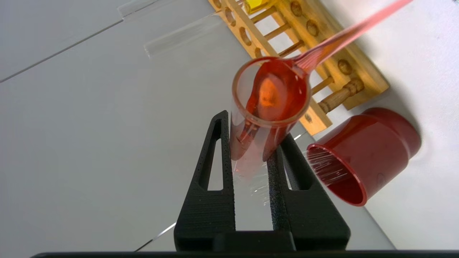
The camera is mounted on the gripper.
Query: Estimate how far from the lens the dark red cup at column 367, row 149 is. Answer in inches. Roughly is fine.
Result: That's 9 in.
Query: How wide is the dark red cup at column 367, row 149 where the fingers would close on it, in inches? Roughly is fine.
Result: I'd put it at 3 in.
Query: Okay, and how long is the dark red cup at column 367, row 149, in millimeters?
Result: 112 mm.
